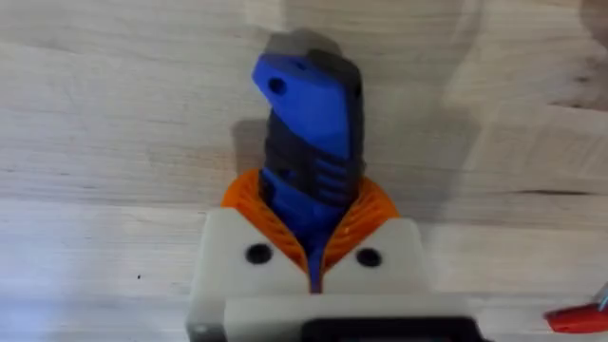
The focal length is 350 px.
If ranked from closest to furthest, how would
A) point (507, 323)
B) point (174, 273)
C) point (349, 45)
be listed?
1. point (349, 45)
2. point (174, 273)
3. point (507, 323)

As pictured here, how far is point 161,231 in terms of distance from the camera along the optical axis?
0.22 meters

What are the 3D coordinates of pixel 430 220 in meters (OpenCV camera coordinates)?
(0.081, 0.037, 0.231)

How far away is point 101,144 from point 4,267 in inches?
5.16

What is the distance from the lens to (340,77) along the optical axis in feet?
0.52

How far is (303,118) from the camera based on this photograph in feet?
0.53

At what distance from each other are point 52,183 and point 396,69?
19.3cm

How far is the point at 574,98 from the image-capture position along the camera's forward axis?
7.15 inches

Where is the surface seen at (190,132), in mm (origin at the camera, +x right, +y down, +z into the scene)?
(-60, -17, 178)

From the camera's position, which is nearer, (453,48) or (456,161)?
(453,48)

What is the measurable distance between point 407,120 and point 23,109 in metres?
0.19

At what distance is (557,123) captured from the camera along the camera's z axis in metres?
0.19

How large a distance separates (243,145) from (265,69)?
0.148 feet

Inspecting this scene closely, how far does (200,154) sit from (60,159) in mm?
72

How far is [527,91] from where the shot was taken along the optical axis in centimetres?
17.7

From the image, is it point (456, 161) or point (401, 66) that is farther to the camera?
point (456, 161)

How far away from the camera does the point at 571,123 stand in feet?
0.63

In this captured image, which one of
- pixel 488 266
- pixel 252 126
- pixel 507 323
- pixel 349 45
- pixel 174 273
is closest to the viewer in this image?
pixel 349 45

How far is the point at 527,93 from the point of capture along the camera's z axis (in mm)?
178

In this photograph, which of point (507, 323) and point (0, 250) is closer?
point (0, 250)

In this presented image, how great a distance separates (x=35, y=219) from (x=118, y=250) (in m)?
0.05

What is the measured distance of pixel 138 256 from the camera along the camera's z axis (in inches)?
9.09

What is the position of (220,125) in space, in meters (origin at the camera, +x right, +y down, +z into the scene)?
(-0.044, -0.020, 0.177)
